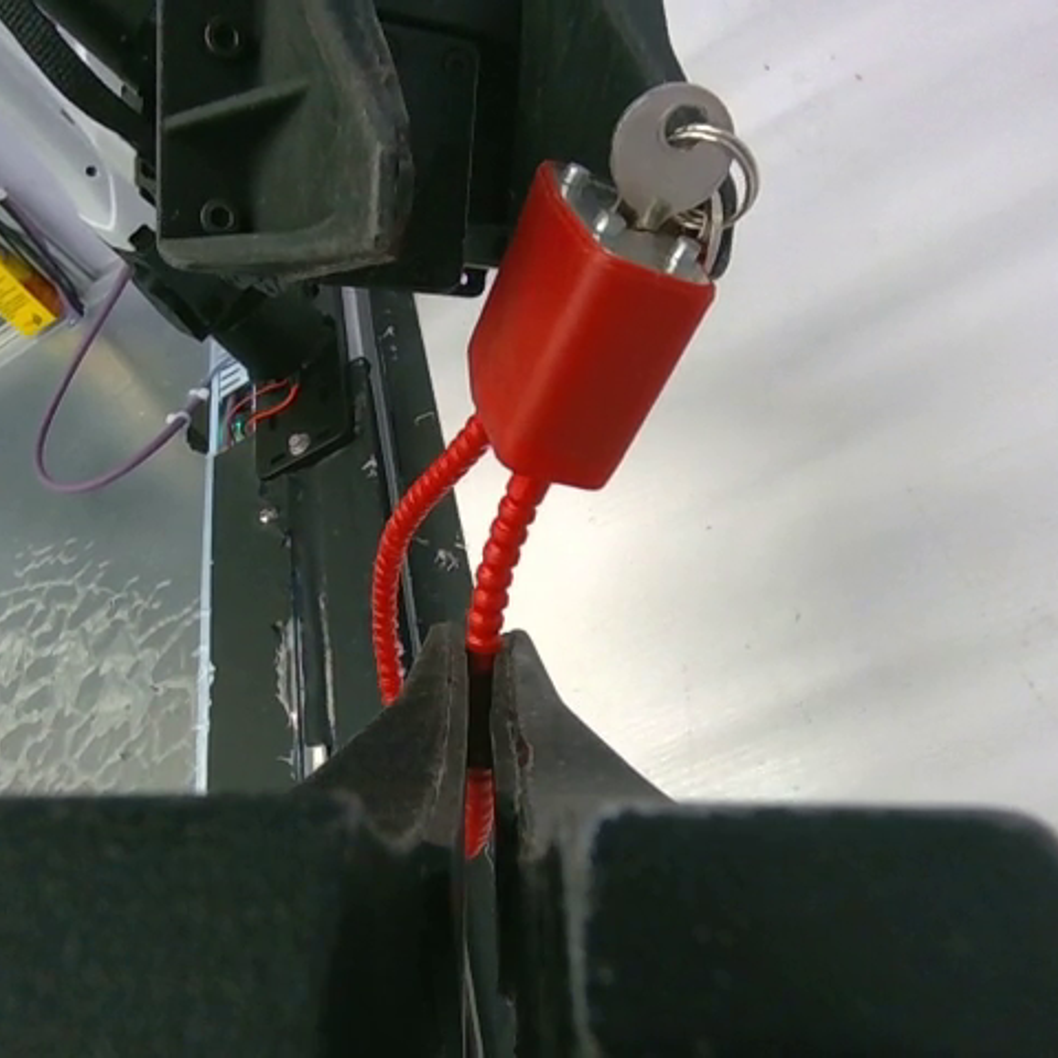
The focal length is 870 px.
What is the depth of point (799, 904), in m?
0.032
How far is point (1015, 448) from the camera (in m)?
0.331
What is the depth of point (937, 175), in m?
0.416
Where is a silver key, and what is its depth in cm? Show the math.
Pixel: (671, 166)
Opposite edges: (614, 178), (730, 120)
Apparent size = √((730 - 614)² + (178 - 120)²) = 130 px
Real size ≈ 1.5 cm
Depth = focal length × real size / apparent size = 870 × 1.5 / 130 = 10.0 cm
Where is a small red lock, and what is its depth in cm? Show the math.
Pixel: (598, 303)
Opposite edges: (501, 459), (629, 228)
Apparent size = √((629 - 501)² + (459 - 228)²) = 264 px
Real size ≈ 3.2 cm
Depth = focal length × real size / apparent size = 870 × 3.2 / 264 = 10.5 cm
